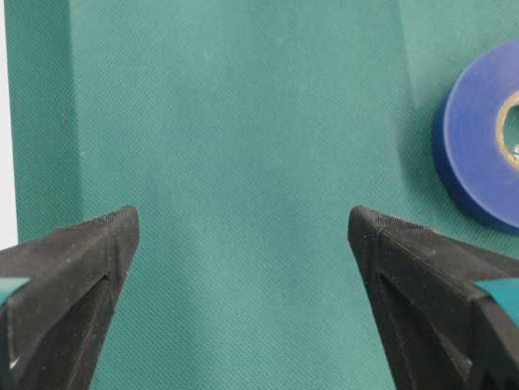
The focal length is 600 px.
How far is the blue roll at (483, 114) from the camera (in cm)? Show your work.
Physical size ≈ 6.3 cm
Endpoints: (483, 54), (483, 223)
Apparent size = 223 - 54 = 169 px
Depth = focal length * physical size / apparent size = 600 * 6.3 / 169 = 22.4 cm
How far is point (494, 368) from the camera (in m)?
0.086
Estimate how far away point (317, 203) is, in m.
0.238
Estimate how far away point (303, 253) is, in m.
0.235
